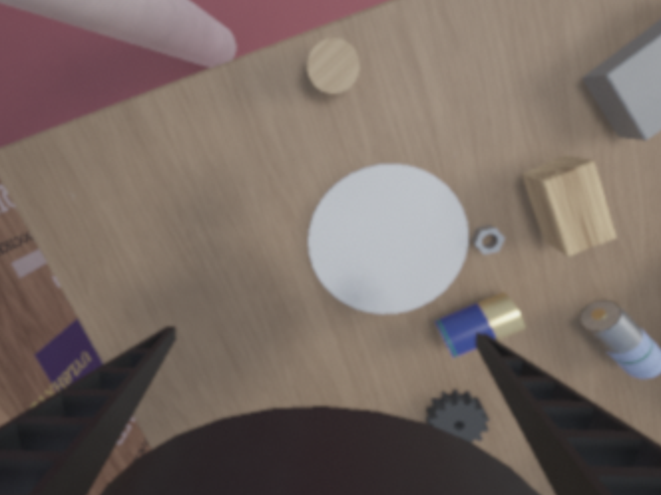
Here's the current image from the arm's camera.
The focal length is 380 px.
The camera is separated from the coaster at x=389, y=239 by 0.252 meters.
Checking the gear at x=458, y=414 against pixel x=488, y=207, the one with less depth is pixel x=488, y=207.
The camera sees the cylinder at x=333, y=66 at a depth of 0.192 meters.
